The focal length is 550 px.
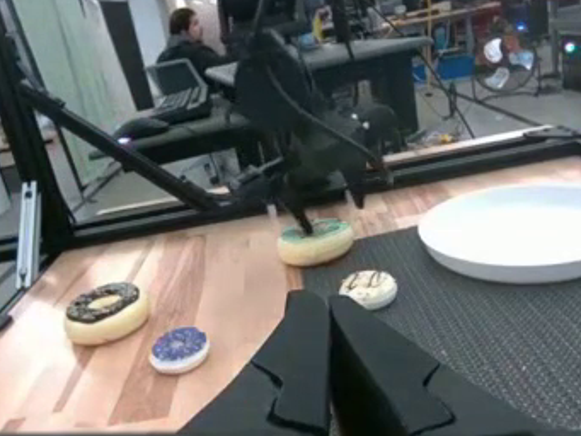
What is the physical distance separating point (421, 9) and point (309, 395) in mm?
3839

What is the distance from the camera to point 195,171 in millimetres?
1200

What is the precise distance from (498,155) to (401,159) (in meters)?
0.134

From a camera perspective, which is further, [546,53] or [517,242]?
[546,53]

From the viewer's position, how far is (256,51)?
44.5cm

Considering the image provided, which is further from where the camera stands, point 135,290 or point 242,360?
point 135,290

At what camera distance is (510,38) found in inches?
144.19

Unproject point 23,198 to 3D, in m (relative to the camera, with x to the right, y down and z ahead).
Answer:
(-0.354, -0.026, 0.722)

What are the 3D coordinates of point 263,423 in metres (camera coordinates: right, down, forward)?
(-0.003, 0.022, 0.059)

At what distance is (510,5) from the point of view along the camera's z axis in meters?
3.651

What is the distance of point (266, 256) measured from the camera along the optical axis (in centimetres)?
61.9

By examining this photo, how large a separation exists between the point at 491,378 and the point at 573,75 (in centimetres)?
397.1

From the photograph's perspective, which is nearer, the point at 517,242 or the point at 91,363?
the point at 91,363

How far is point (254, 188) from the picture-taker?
1.780 ft

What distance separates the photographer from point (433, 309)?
0.451 metres

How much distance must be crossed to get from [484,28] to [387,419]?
401.9cm

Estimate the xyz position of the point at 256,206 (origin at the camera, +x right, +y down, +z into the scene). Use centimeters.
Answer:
(-4.8, -1.5, 76.8)

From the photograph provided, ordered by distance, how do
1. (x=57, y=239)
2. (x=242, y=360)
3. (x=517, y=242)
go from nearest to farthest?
(x=242, y=360) < (x=517, y=242) < (x=57, y=239)

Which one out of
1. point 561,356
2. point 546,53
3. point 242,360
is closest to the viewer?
point 561,356

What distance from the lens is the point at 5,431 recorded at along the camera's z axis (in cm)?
39.9

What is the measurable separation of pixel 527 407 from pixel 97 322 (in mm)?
353

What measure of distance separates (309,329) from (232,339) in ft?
1.273

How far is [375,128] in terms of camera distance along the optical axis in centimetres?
54.6
